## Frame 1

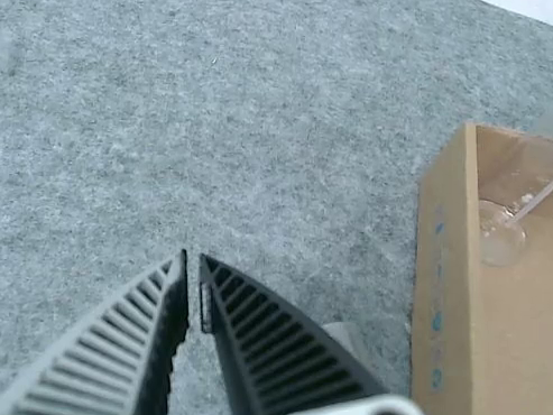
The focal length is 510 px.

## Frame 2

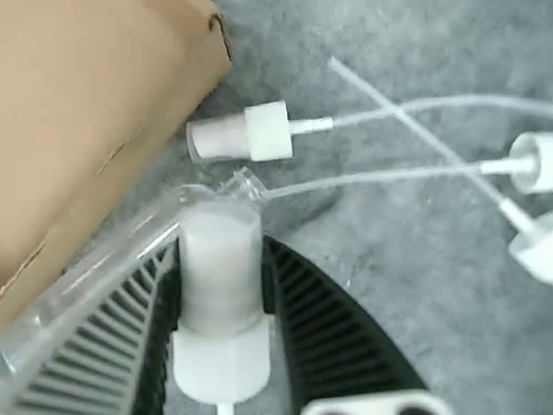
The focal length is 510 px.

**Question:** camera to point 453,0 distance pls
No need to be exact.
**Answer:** 19 cm

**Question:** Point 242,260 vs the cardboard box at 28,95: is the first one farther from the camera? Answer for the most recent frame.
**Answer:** no

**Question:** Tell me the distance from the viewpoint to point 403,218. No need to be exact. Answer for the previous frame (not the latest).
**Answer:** 29 cm

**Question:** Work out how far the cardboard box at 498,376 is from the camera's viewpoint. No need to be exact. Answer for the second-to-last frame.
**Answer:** 24 cm

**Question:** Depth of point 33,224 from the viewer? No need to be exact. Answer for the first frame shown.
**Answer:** 24 cm

